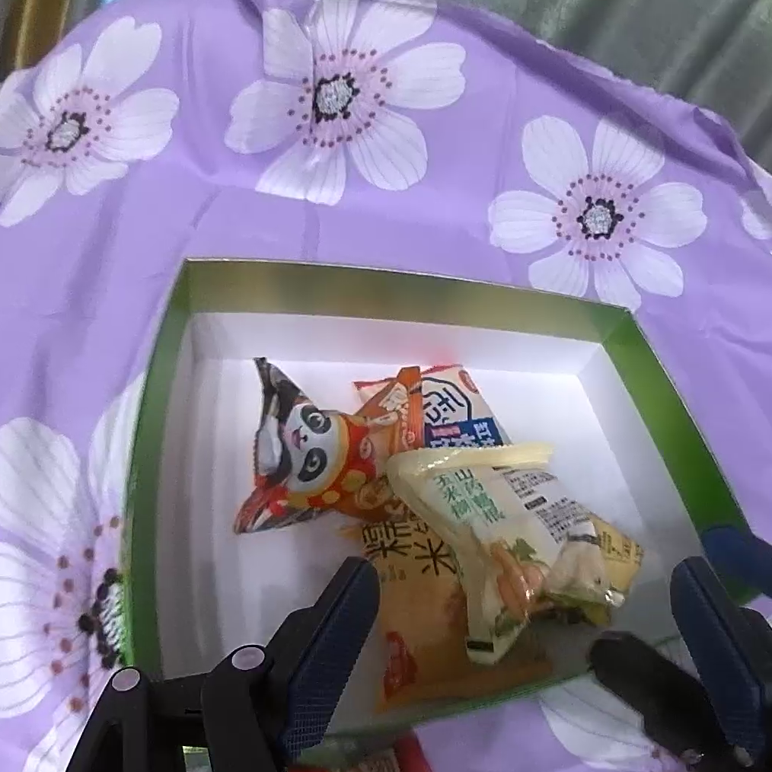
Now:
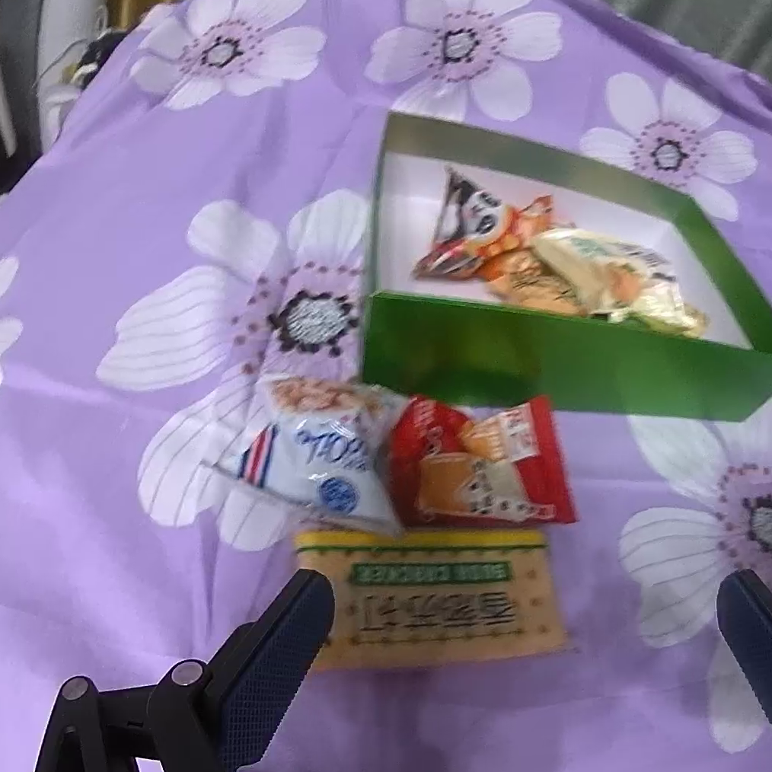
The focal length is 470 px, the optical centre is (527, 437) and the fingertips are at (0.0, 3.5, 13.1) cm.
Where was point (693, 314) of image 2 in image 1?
[623, 551]
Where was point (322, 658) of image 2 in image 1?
out of view
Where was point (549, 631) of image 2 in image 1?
out of view
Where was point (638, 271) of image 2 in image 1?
[537, 551]
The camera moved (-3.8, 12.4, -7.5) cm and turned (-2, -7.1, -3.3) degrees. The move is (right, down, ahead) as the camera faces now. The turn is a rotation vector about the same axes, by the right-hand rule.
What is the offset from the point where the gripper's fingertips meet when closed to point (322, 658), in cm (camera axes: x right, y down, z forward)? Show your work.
Same point in image 1: out of view, so can't triangulate
Estimated depth ≈ 13.5 cm
Right of the camera ≈ -6.9 cm
Down from the camera ≈ 7.5 cm
From the fingertips = (right, down, depth) - fingertips = (-6.9, 7.5, 13.5) - (0.0, 3.5, 13.1) = (-6.9, 4.0, 0.4) cm
Between the fingers? no
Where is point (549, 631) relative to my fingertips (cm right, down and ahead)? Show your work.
Same point in image 1: out of view, so can't triangulate
Estimated depth ≈ 17.1 cm
Right of the camera ≈ 0.9 cm
Down from the camera ≈ 7.5 cm
From the fingertips = (right, down, depth) - fingertips = (0.9, 7.5, 17.1) - (0.0, 3.5, 13.1) = (0.9, 4.0, 4.0) cm
Between the fingers? no
